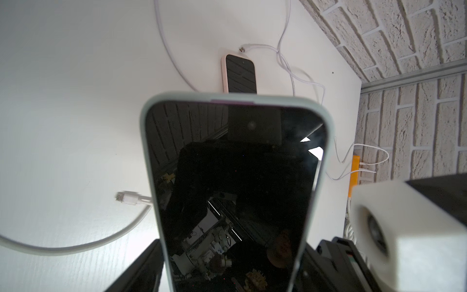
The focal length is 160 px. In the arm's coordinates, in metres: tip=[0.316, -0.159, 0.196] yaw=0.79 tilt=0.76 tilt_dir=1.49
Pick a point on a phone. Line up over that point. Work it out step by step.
Phone: at (239, 77)
Where the gripper would land: (157, 186)
Gap right in the image: about 0.139 m
Gap up in the image: about 0.175 m
Image right, in the arm's axes = (cos(yaw), sin(yaw)) = (cos(0.79), sin(0.79)) = (0.704, 0.710)
Image up, in the arm's axes = (-sin(yaw), cos(yaw)) = (-0.710, 0.704)
Move = gap right * image right + gap up * image up = 0.139 * (0.704, 0.710) + 0.175 * (-0.710, 0.704) = (-0.026, 0.222) m
New position = tip + move = (0.316, -0.159) + (-0.026, 0.222) = (0.290, 0.063) m
Length of the move = sqrt((-0.026)^2 + 0.222^2) = 0.224 m
Lined up before moving (within 0.02 m)? 0.224 >= 0.02, so no
